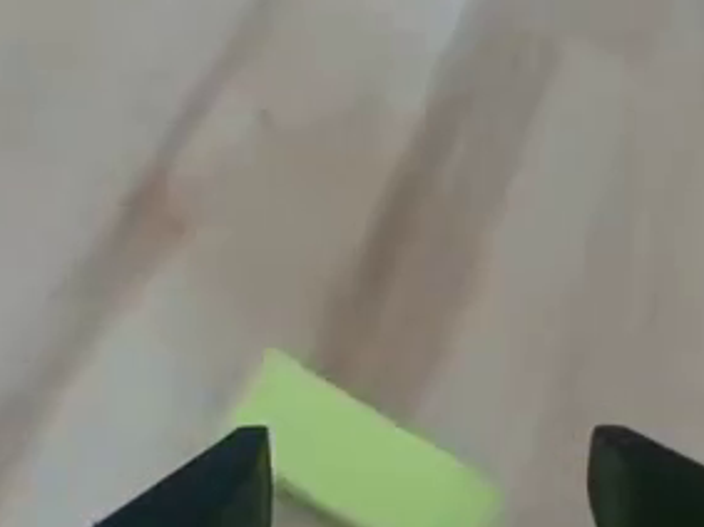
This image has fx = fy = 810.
**Verify: pixel (175, 476) has smaller depth from the camera than pixel (662, 11).**
Yes.

**how far between pixel (143, 438) and pixel (662, 11)**
0.182 metres.

**Pixel (349, 364) vs pixel (446, 205): is the first one nearer the camera?**
Yes.

**Depth reading at pixel (143, 438)?**
0.142 metres.

